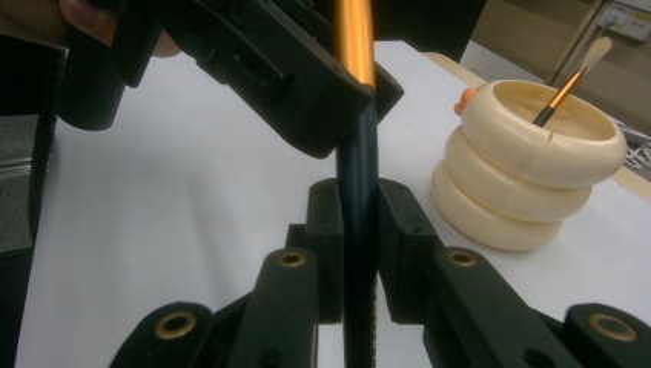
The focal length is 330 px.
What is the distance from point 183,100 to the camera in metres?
0.339

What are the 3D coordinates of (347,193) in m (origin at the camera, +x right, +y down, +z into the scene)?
(0.006, 0.003, 0.088)

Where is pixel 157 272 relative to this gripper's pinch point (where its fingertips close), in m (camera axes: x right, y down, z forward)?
(-0.110, 0.047, 0.088)

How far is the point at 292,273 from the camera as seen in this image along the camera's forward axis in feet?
0.205

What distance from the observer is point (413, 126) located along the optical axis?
374mm

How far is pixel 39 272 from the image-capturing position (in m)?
0.189

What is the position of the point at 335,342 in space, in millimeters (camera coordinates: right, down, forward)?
(6, 88, 185)

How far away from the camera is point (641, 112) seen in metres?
1.240

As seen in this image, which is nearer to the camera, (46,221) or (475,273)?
(475,273)

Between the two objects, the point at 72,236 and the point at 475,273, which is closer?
the point at 475,273

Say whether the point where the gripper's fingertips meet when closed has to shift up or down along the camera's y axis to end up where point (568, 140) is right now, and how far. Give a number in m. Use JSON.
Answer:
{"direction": "up", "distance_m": 0.032}

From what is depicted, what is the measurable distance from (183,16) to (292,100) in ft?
0.109

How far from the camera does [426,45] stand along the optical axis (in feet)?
3.986

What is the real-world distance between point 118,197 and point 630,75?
167.0 cm

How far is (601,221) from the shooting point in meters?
0.297

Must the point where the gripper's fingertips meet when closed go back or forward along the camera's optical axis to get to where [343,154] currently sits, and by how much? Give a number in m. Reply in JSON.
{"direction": "back", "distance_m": 0.025}

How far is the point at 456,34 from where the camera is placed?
4.109 feet

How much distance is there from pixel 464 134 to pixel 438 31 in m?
1.133

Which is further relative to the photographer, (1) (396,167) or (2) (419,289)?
(1) (396,167)

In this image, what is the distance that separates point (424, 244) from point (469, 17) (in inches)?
55.61

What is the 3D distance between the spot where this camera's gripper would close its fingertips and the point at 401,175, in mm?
203

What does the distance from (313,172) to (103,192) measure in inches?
6.24

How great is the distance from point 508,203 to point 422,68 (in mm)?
346

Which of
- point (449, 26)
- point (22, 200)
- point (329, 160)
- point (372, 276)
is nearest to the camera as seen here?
point (372, 276)

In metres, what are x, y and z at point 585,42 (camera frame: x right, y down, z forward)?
(1.024, -0.558, 1.301)

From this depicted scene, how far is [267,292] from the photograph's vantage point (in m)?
0.057

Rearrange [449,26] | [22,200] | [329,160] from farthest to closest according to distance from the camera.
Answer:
1. [449,26]
2. [22,200]
3. [329,160]
